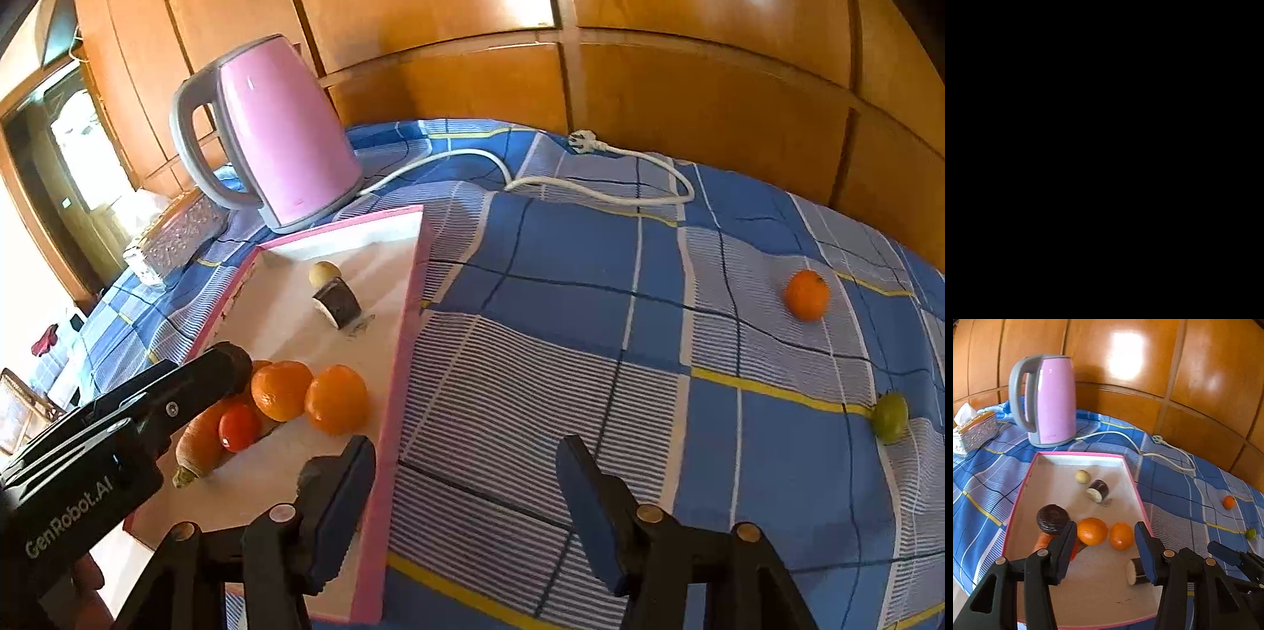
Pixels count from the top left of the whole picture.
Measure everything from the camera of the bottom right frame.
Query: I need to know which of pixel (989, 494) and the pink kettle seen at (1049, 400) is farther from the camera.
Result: The pink kettle seen at (1049, 400)
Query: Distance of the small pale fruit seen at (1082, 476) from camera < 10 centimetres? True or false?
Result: False
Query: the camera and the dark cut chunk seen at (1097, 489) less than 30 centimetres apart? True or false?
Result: True
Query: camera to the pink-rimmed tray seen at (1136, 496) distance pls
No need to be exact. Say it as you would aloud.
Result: Twenty-four centimetres
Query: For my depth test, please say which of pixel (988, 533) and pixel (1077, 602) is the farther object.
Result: Pixel (988, 533)
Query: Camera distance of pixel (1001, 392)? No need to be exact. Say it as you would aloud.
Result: Fifty-one centimetres
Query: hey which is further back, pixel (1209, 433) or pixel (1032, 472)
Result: Pixel (1209, 433)
